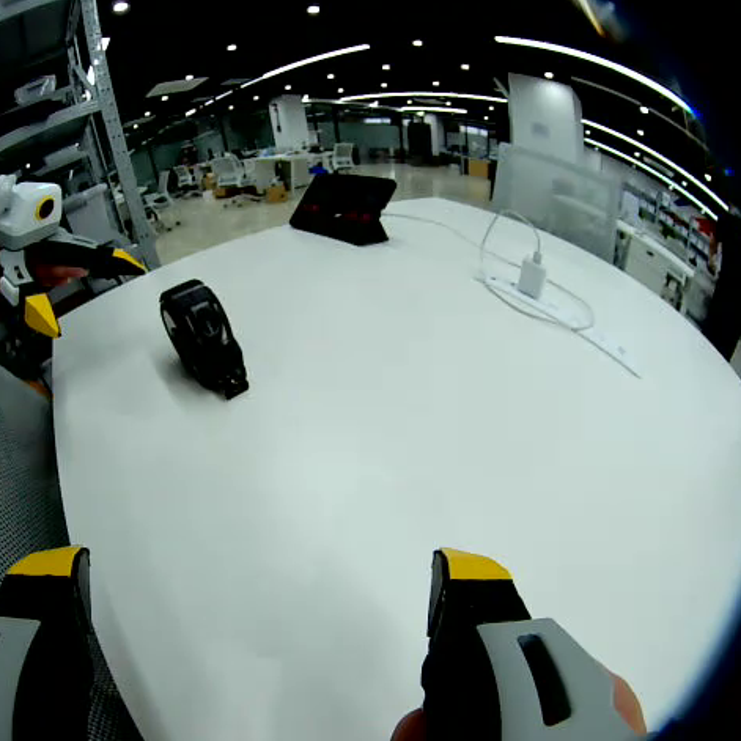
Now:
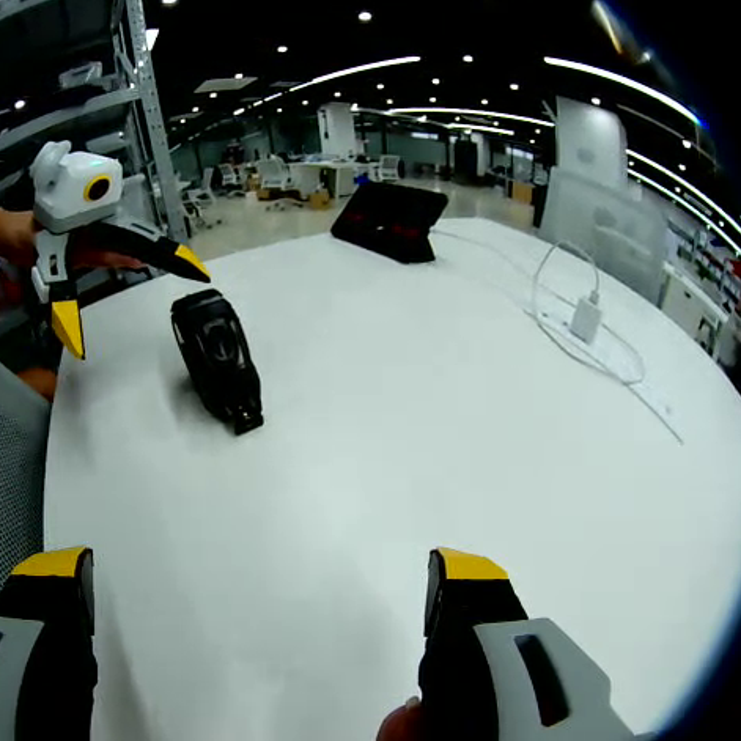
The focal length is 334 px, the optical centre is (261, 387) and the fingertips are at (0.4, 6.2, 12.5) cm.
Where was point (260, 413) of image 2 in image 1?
[245, 378]
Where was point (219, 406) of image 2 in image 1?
[209, 378]
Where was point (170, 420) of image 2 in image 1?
[166, 396]
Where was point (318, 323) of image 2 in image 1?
[286, 304]
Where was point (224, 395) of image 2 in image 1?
[213, 367]
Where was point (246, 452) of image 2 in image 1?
[234, 424]
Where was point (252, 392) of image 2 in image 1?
[237, 363]
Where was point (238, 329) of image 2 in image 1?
[220, 310]
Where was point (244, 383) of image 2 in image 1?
[229, 356]
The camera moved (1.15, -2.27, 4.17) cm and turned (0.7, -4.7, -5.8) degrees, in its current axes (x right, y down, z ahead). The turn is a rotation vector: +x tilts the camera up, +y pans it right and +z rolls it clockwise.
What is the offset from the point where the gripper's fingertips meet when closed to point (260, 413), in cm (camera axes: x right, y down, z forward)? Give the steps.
Same point in image 1: (245, 378)
Lens distortion: small
With the camera's turn undone = (245, 378) rotated by (-0.7, 4.7, 5.8) degrees = (273, 382)
Disparity in y = 382 - 413 = -31 px
Pixels from centre = 382 - 387 = -5 px
Depth = (focal length * move down - pixels from centre * move ahead) / disparity = (334 * (-2.27) - (-5) * 4.17) / (-31) = (-758.18 - (-20.85)) / (-31) = -737.33 / (-31) = 23.8 cm
Right of the camera = (x - centre x) * depth / focal length = (260 - 261) * 23.8 / 334 = -0.1 cm
Down from the camera = (y - centre y) * depth / focal length = (413 - 387) * 23.8 / 334 = 1.9 cm
From the fingertips = (right, down, depth) - fingertips = (-0.1, 1.9, 23.8) - (0.4, 6.2, 12.5) = (-0.5, -4.3, 11.3) cm
Would closing now pinch that exact spot? no
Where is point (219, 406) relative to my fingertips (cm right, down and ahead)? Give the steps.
Same point in image 1: (209, 378)
Lens distortion: small
With the camera's turn undone = (209, 378) rotated by (-0.7, 4.7, 5.8) degrees = (238, 378)
Disparity in y = 378 - 406 = -28 px
Pixels from centre = 378 - 387 = -9 px
Depth = (focal length * move down - pixels from centre * move ahead) / disparity = (334 * (-2.27) - (-9) * 4.17) / (-28) = (-758.18 - (-37.53)) / (-28) = -720.65 / (-28) = 25.7 cm
Right of the camera = (x - centre x) * depth / focal length = (219 - 261) * 25.7 / 334 = -3.2 cm
Down from the camera = (y - centre y) * depth / focal length = (406 - 387) * 25.7 / 334 = 1.5 cm
From the fingertips = (right, down, depth) - fingertips = (-3.2, 1.5, 25.7) - (0.4, 6.2, 12.5) = (-3.6, -4.7, 13.2) cm
Would closing now pinch that exact spot? no
